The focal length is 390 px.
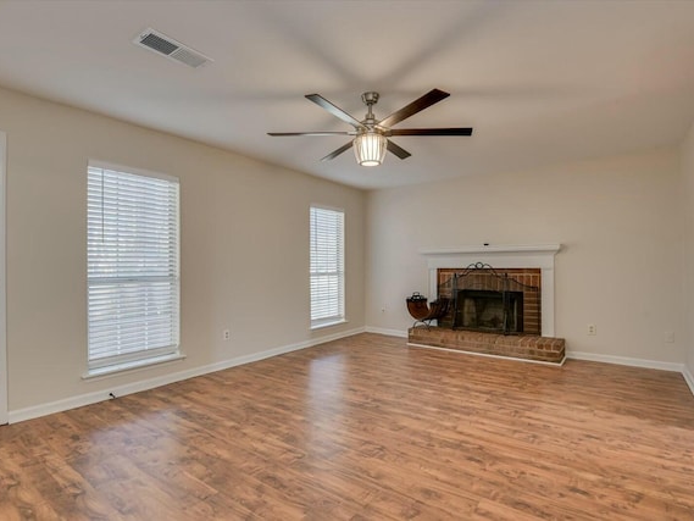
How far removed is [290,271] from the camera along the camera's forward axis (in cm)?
551

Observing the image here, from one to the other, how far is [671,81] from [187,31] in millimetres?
3281

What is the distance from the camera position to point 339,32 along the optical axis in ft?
7.31

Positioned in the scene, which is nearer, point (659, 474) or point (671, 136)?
point (659, 474)

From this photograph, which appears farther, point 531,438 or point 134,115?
point 134,115

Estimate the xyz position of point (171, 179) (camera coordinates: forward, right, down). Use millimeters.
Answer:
(4057, -1827, -836)

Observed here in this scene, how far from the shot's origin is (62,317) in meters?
3.25

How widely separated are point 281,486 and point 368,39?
258cm

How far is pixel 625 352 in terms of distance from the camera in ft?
15.7

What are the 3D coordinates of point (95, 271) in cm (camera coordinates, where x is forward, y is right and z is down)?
(350, -226, 10)

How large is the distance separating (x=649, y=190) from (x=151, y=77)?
5.29 metres

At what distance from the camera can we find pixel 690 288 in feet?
12.9

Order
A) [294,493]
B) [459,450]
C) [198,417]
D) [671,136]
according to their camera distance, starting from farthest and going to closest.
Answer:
[671,136] > [198,417] > [459,450] > [294,493]

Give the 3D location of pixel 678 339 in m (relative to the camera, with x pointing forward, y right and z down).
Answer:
(4.47, 3.74, 0.89)

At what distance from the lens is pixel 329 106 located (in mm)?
2497

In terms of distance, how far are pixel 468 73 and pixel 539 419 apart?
2.63 meters

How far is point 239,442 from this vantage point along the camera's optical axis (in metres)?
2.68

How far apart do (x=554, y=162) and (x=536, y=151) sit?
72cm

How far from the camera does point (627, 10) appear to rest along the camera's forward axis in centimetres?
204

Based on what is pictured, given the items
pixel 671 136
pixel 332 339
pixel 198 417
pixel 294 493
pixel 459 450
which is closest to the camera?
pixel 294 493

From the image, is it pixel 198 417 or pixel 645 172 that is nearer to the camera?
pixel 198 417

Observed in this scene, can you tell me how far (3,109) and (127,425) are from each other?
2588mm

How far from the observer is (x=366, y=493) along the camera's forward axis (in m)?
2.09
